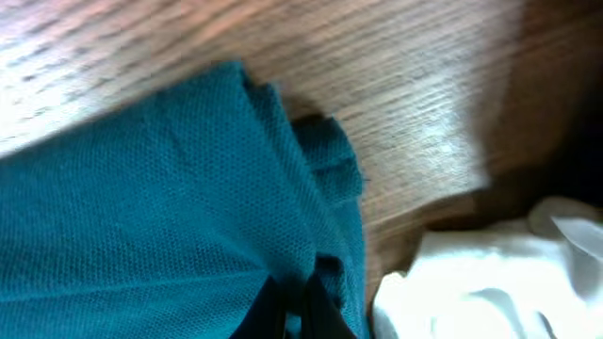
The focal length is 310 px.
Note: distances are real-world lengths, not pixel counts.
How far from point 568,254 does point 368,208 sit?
2.59 inches

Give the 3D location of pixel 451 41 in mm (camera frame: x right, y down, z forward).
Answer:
(42, -35, 84)

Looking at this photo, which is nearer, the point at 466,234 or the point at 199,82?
the point at 199,82

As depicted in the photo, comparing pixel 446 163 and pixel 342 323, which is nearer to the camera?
pixel 342 323

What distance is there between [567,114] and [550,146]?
1.2 centimetres

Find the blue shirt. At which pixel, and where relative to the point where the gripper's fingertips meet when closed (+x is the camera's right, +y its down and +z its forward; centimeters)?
(170, 207), offset (-3.8, -2.3, -0.3)

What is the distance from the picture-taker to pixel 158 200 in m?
0.09

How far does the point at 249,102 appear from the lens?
0.260 feet

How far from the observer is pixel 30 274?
0.10m

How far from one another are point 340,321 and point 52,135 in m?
0.09

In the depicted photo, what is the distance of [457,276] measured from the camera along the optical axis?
115mm

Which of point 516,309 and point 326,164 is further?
point 516,309

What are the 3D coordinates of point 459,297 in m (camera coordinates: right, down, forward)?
(0.065, 0.052, 0.123)

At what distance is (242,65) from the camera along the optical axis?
0.08 m

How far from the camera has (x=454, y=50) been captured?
8.5cm

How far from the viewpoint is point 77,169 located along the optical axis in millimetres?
86

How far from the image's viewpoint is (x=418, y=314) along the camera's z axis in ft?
0.43

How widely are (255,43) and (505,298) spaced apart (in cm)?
12.7
